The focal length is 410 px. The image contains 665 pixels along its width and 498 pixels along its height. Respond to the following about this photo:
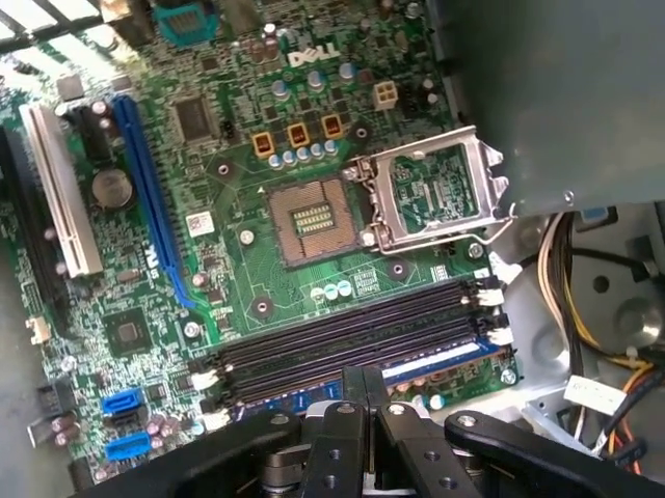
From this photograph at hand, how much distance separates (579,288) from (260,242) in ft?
0.604

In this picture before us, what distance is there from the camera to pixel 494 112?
0.194 m

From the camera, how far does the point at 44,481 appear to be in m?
0.201

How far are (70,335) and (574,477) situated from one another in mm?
230

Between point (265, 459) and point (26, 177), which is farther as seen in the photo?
point (26, 177)

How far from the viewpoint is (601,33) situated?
4.75 inches

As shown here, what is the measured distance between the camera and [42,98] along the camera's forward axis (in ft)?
0.687

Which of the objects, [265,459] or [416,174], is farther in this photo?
[416,174]

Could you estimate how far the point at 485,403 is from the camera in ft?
0.768

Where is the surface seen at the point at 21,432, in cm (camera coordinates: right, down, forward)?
(-15.1, 8.6, 19.6)

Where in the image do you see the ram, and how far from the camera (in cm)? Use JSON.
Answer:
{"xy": [442, 359], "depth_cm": 19.5}

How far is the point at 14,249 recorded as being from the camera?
213 millimetres

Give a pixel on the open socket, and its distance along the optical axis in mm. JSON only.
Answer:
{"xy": [313, 218], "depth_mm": 218}

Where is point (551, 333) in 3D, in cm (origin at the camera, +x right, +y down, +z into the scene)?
(12.7, 4.7, 23.7)

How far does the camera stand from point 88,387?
21.7cm

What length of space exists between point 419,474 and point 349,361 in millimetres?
124

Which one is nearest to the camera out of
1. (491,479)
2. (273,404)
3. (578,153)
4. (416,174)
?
(491,479)

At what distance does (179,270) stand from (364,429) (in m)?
0.140

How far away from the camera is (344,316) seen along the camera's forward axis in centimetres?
21.4
